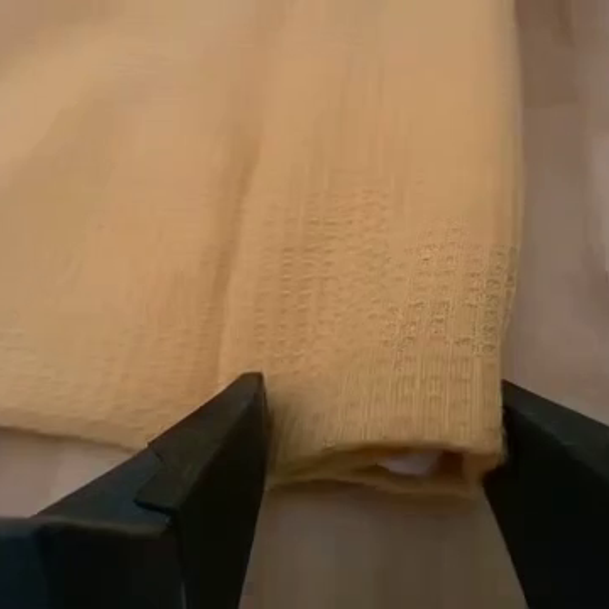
Is the pointing axis of your fingers within 3 cm of the cloth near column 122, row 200? (Y/N) -> N
How far does the arm still need to advance before the fingertips are even with the cloth (centimeters)? -> 4.7 cm
